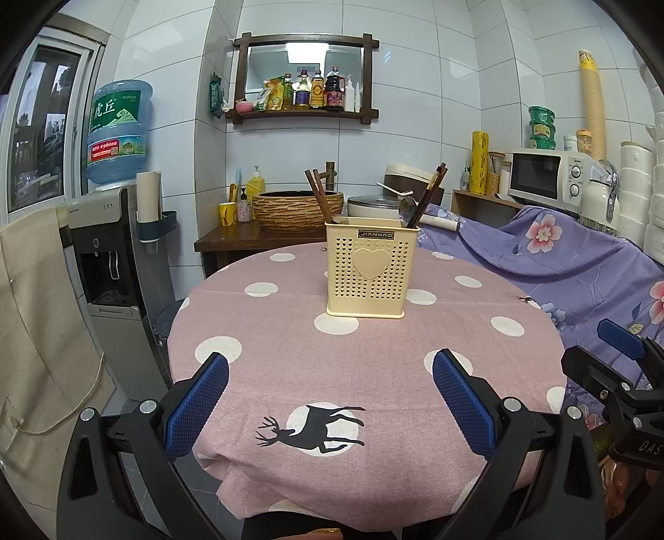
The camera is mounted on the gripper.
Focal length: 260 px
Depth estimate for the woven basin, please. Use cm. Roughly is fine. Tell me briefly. 90 cm from the camera.
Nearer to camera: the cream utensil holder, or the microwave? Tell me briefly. the cream utensil holder
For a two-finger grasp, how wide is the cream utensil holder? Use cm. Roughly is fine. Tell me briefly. 13 cm
